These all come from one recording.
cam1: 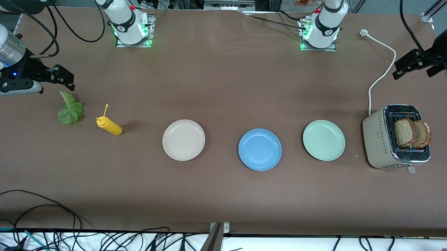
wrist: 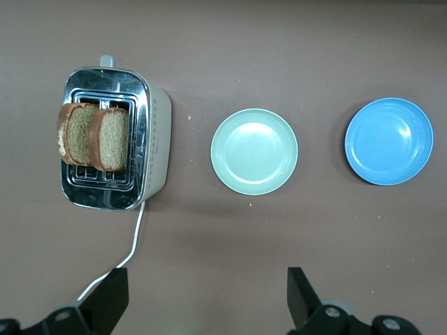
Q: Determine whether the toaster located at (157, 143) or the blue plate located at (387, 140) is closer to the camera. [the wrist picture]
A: toaster
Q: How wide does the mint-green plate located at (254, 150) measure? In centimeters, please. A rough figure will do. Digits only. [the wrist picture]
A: 20
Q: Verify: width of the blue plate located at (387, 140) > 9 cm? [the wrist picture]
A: Yes
